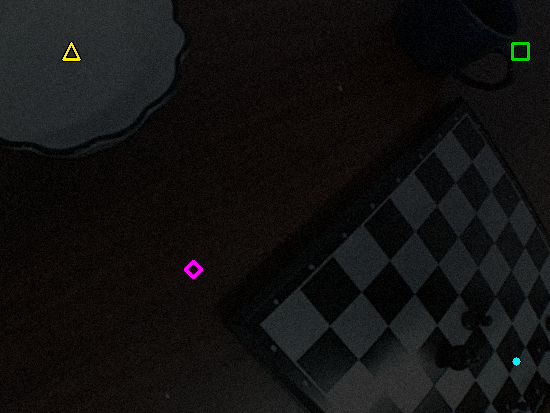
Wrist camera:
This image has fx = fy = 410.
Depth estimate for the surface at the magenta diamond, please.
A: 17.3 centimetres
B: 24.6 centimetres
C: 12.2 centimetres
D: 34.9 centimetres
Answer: B
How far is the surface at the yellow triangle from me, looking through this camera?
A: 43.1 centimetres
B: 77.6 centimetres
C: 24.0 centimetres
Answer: C
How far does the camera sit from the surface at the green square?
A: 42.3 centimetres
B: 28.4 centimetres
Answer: A
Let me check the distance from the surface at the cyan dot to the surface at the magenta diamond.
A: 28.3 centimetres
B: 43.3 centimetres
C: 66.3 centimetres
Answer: A
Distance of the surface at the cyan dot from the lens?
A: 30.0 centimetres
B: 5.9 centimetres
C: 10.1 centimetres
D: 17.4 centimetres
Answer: A
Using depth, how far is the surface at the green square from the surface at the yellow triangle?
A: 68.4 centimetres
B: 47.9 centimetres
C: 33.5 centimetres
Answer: B
